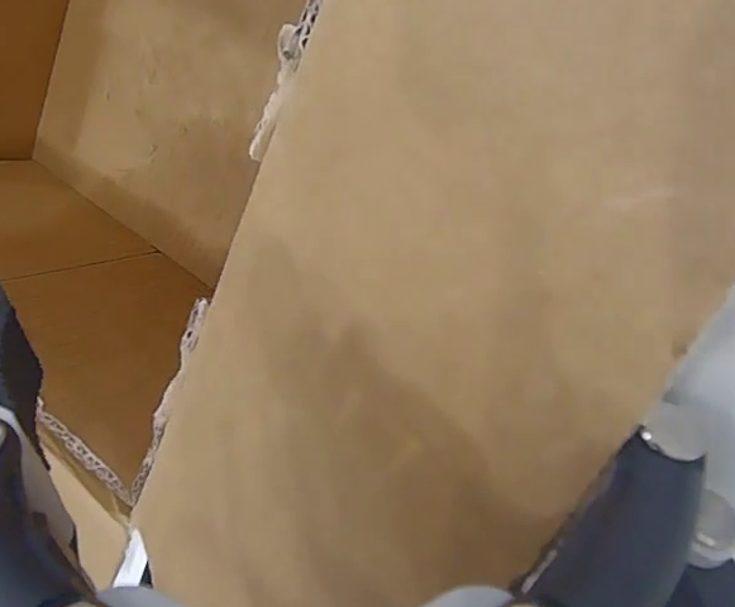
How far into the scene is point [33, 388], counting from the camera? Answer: It's 4.0 in away.
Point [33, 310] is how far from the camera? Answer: About 11.7 in.
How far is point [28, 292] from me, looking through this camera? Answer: I'd say 12.0 in.
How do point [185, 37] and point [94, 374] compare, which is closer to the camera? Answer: Going with point [94, 374].
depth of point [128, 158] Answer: Its depth is about 15.5 in.
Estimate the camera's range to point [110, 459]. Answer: Somewhere near 9.6 in.
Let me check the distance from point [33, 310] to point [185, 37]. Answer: That's roughly 7.2 in.
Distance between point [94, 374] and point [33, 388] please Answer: Around 7.5 in, point to point.
